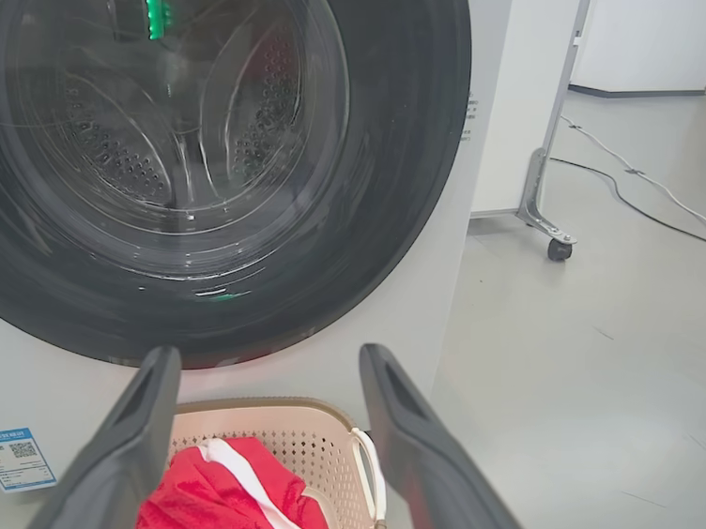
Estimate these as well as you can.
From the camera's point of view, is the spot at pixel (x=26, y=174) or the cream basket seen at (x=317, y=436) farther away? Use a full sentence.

As for the cream basket seen at (x=317, y=436) and the spot at pixel (x=26, y=174), the farther away is the cream basket seen at (x=317, y=436).

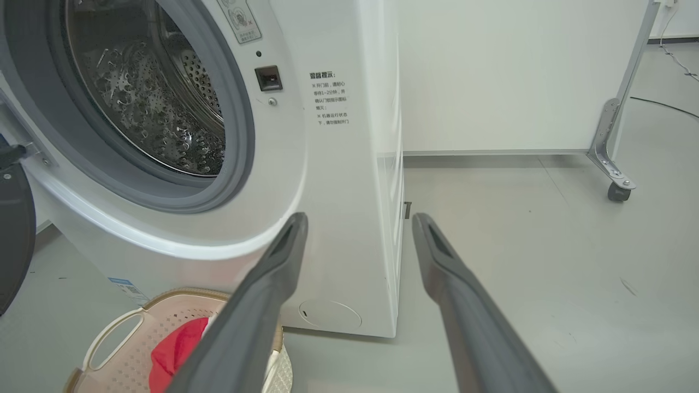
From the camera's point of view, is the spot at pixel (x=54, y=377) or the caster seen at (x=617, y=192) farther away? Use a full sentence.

As for the caster seen at (x=617, y=192) and the spot at pixel (x=54, y=377), the farther away is the caster seen at (x=617, y=192).

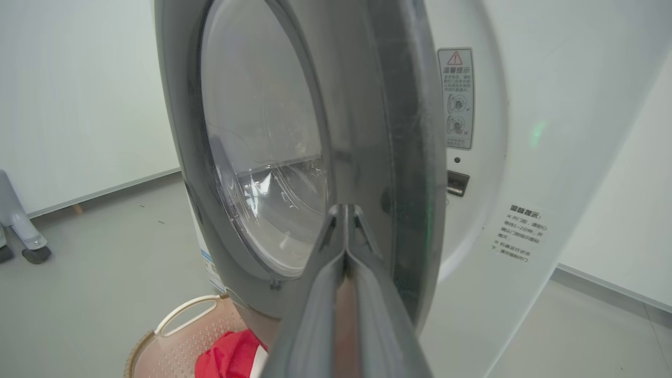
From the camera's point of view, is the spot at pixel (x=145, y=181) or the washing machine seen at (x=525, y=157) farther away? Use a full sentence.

As for the washing machine seen at (x=525, y=157) and the spot at pixel (x=145, y=181), the farther away is the spot at pixel (x=145, y=181).

